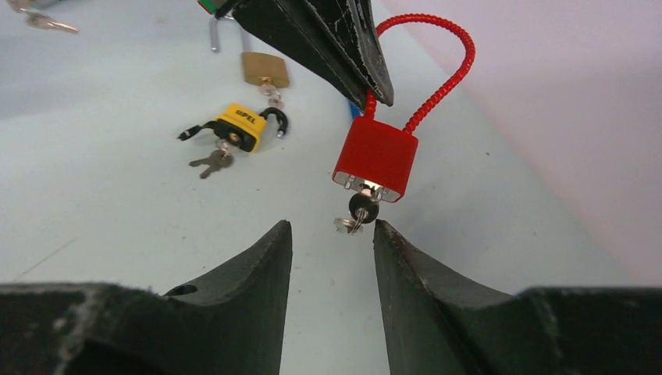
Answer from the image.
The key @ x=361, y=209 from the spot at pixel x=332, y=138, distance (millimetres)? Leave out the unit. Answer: 288
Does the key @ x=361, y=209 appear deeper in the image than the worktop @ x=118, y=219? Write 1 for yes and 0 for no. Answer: 0
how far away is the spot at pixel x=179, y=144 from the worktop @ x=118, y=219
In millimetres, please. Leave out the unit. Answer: 94
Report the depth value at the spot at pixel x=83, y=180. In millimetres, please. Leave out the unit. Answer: 282
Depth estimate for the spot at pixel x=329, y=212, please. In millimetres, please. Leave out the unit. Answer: 367
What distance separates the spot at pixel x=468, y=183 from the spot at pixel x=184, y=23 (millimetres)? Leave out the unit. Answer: 448
